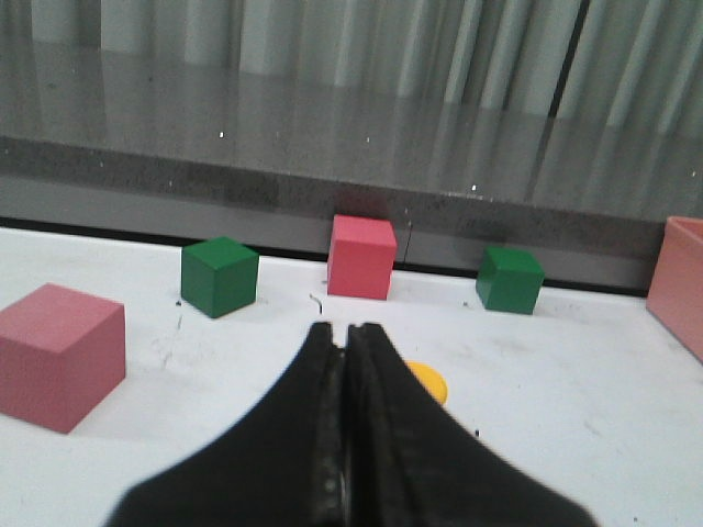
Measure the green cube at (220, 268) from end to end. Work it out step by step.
True span ≈ 7.1 cm
Edges: (220, 237), (220, 315)
Span in the image = 315 − 237 = 78 px
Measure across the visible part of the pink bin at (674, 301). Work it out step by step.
True span ≈ 12.4 cm
Edges: (674, 216), (674, 335)
Span in the image = 335 − 216 = 119 px
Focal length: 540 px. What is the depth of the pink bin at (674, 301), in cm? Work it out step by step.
Distance from the camera = focal length × true span / span in the image = 540 × 12.4 / 119 = 56.3 cm
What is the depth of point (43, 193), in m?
0.556
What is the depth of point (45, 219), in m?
0.570
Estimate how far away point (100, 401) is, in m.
0.358
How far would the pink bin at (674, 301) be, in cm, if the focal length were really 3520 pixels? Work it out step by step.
Distance from the camera = focal length × true span / span in the image = 3520 × 12.4 / 119 = 366.8 cm
